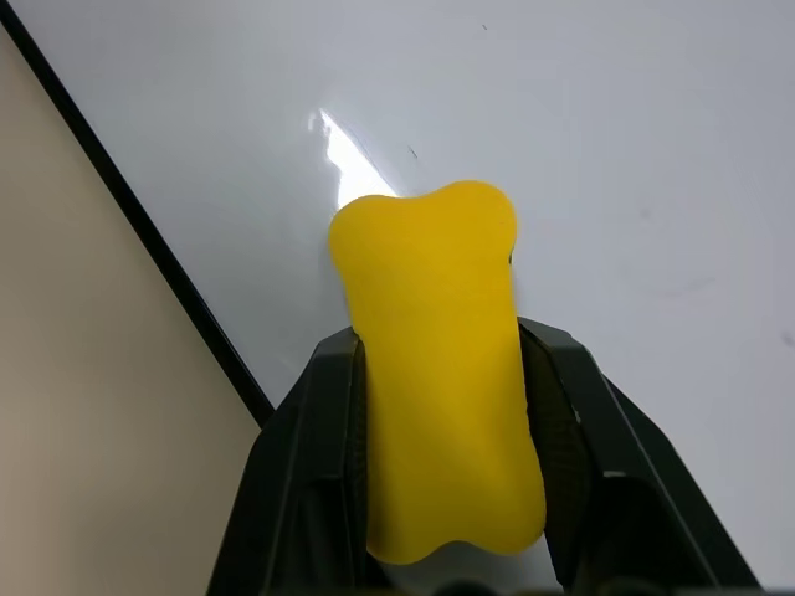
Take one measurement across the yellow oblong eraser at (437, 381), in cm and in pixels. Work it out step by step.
True span ≈ 6.1 cm
Endpoints: (419, 196), (453, 539)
Span in the image = √((453 − 419)² + (539 − 196)²) = 345 px
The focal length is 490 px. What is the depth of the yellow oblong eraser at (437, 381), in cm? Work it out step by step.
Distance from the camera = focal length × true span / span in the image = 490 × 6.1 / 345 = 8.7 cm
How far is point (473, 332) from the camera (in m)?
0.086
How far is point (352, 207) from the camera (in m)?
0.096
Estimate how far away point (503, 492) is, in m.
0.079
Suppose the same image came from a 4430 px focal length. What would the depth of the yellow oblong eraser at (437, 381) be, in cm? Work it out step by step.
Distance from the camera = focal length × true span / span in the image = 4430 × 6.1 / 345 = 78.3 cm
